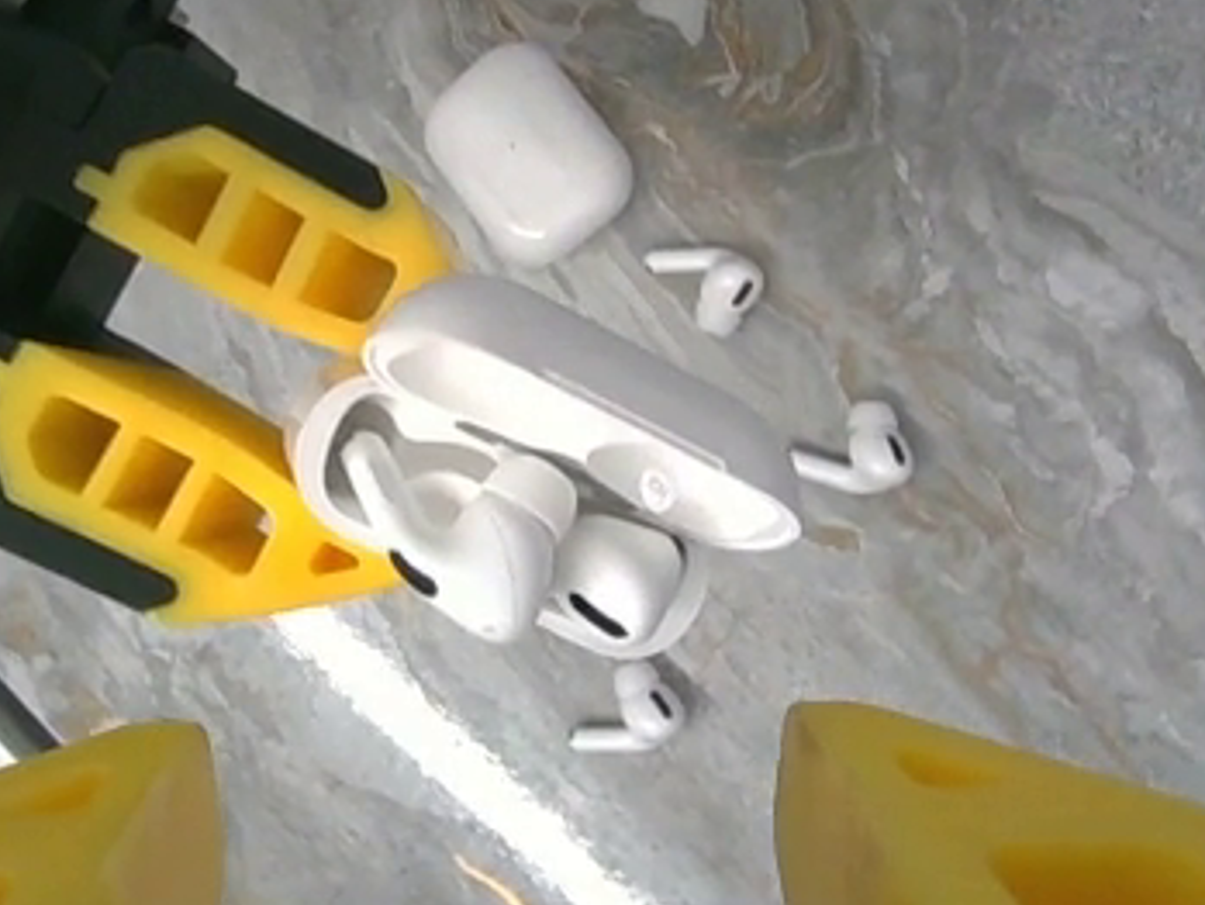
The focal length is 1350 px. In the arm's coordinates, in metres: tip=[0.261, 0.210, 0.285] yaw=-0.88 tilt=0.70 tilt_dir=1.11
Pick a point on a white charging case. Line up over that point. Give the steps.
White charging case: at (481, 364)
Where the gripper would land: (842, 580)
Error right in the image ≈ -0.020 m
Error up in the image ≈ 0.034 m
Image right, in the arm's axes = (cos(yaw), sin(yaw)) = (cos(-0.88), sin(-0.88)) = (0.637, -0.771)
Image up, in the arm's axes = (-sin(yaw), cos(yaw)) = (0.771, 0.637)
Move = error right * image right + error up * image up = -0.020 * (0.637, -0.771) + 0.034 * (0.771, 0.637) = (0.013, 0.037) m
Goal = tip + move = (0.261, 0.210) + (0.013, 0.037) = (0.274, 0.247) m
Distance to move = sqrt(0.013^2 + 0.037^2) = 0.039 m
Lined up before moving (within 0.02 m)? 0.039 >= 0.02, so no
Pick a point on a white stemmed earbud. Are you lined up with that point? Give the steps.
White stemmed earbud: at (733, 288)
Where the gripper would land: (842, 580)
Error right in the image ≈ -0.021 m
Error up in the image ≈ 0.074 m
Image right, in the arm's axes = (cos(yaw), sin(yaw)) = (cos(-0.88), sin(-0.88)) = (0.637, -0.771)
Image up, in the arm's axes = (-sin(yaw), cos(yaw)) = (0.771, 0.637)
Move = error right * image right + error up * image up = -0.021 * (0.637, -0.771) + 0.074 * (0.771, 0.637) = (0.044, 0.063) m
Goal = tip + move = (0.261, 0.210) + (0.044, 0.063) = (0.305, 0.273) m
Distance to move = sqrt(0.044^2 + 0.063^2) = 0.077 m
Lined up (within 0.02 m)? 0.077 >= 0.02, so no
